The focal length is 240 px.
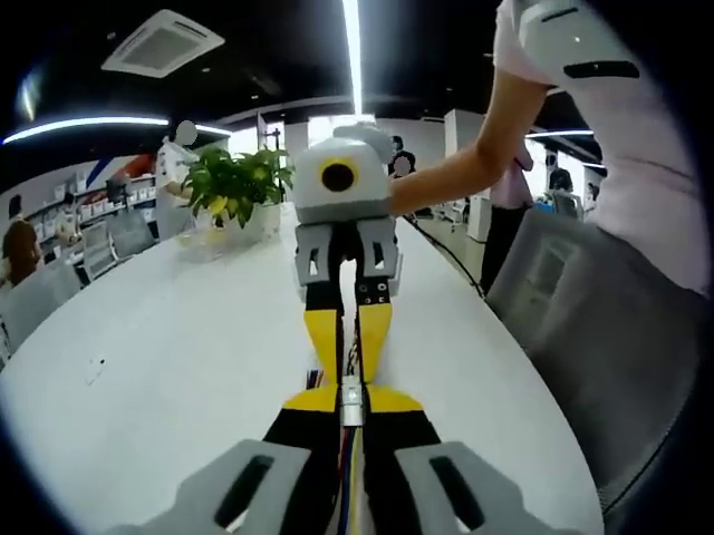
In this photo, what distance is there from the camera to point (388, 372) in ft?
0.735

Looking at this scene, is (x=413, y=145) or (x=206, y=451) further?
(x=413, y=145)

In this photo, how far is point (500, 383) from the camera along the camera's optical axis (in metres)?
0.189

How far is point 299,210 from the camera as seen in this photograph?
7.03 inches

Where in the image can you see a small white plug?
(351,400)

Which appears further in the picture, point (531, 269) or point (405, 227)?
point (405, 227)

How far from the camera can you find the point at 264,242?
2.288 feet

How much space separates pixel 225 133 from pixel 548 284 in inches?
269.12

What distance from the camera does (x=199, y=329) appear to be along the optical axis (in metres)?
0.285

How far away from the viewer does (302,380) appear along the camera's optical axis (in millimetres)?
216

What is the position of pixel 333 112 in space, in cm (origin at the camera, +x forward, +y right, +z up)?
(470.6, -55.0, 400.6)

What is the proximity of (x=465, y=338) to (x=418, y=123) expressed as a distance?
239.82 inches

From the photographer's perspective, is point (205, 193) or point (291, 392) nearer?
point (291, 392)

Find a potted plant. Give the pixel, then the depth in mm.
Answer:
(237,184), 565 mm

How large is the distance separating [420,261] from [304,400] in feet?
1.507

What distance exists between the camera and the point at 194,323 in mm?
296

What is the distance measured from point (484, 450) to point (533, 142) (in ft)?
21.583

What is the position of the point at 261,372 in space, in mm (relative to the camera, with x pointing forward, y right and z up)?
(222, -100, -102)

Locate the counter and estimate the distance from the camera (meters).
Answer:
(167,357), 0.222 meters

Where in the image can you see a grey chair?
(580, 323)

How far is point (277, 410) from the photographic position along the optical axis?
0.179 metres
